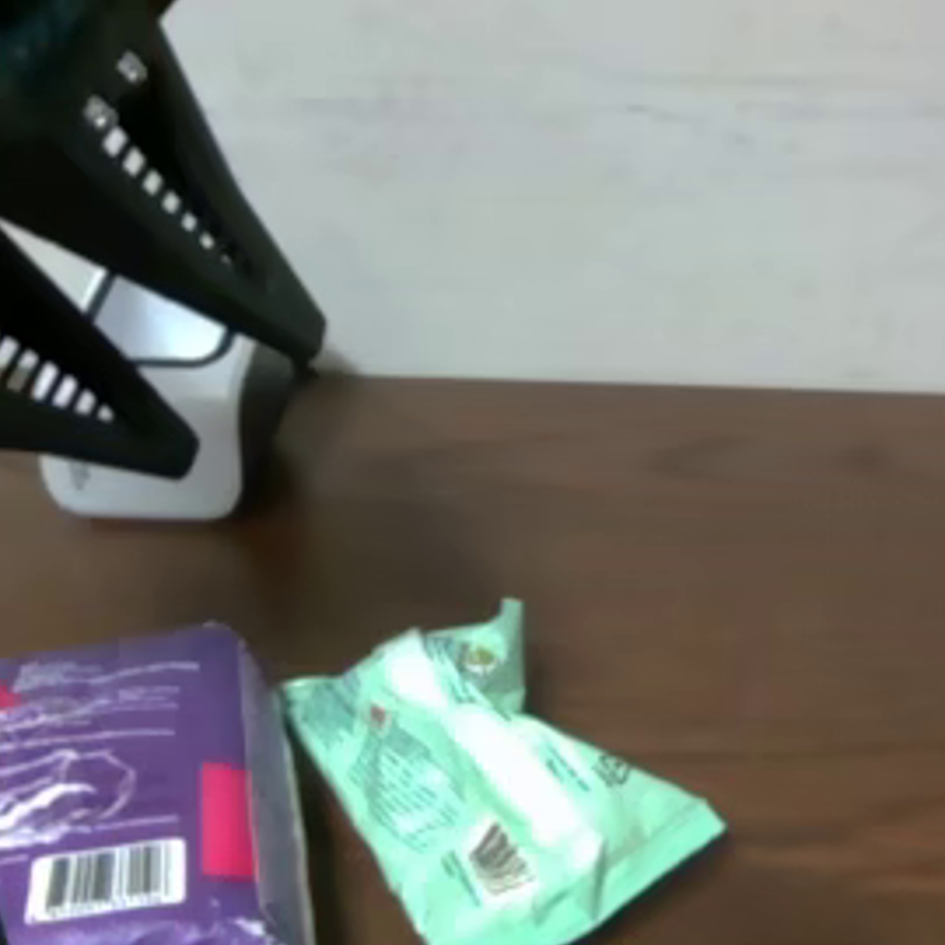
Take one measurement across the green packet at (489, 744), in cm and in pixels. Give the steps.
Actual span: about 9.6 cm
Endpoints: (423, 630), (595, 927)
Apparent span = sqrt((595 - 423)^2 + (927 - 630)^2) = 343 px
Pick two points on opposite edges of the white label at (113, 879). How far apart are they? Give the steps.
Actual span: about 3.2 cm
Endpoints: (29, 892), (185, 869)
Apparent span = sqrt((185 - 29)^2 + (892 - 869)^2) = 158 px
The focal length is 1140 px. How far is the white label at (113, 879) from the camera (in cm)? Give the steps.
Distance = focal length * actual span / apparent span = 1140 * 3.2 / 158 = 23.1 cm
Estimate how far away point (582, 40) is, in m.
0.524
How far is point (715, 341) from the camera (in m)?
0.593
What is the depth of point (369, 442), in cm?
55.1
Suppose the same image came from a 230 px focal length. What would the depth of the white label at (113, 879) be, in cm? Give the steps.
Distance = focal length * actual span / apparent span = 230 * 3.2 / 158 = 4.7 cm
